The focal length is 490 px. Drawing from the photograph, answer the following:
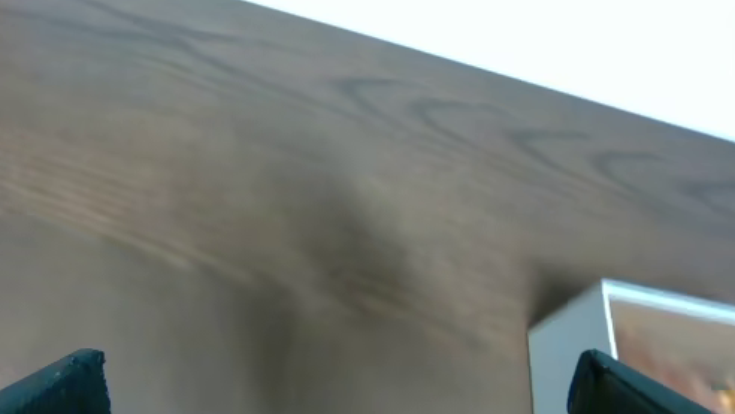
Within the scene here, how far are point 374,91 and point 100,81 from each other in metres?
0.278

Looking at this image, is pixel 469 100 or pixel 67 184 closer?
pixel 67 184

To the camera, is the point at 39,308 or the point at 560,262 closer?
the point at 39,308

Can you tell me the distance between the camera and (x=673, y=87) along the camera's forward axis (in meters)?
0.562

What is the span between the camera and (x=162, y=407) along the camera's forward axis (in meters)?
0.316

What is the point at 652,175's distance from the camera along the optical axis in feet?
1.822

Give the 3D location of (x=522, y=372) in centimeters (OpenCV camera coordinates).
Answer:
(12.1, 13.1, 39.1)

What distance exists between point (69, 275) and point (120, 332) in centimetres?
6.2

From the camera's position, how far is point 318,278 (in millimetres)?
395

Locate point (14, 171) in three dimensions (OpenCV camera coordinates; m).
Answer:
(-0.295, -0.030, 0.382)

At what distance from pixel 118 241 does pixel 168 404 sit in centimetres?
13.4

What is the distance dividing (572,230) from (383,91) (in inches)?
9.45

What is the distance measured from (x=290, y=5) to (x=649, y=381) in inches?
22.20

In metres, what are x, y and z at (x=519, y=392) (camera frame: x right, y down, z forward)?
(0.116, 0.143, 0.381)

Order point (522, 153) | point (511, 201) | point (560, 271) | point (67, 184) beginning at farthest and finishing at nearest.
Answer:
point (522, 153)
point (511, 201)
point (560, 271)
point (67, 184)

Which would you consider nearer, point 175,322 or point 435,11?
point 175,322

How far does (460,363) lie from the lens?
38.3cm

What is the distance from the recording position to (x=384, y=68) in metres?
0.555

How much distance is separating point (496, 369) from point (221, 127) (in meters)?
0.323

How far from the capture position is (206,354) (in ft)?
1.118

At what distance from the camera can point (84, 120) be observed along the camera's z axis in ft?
1.397

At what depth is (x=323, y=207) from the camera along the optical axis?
43.4 cm

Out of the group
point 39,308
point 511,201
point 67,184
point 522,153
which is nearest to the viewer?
point 39,308
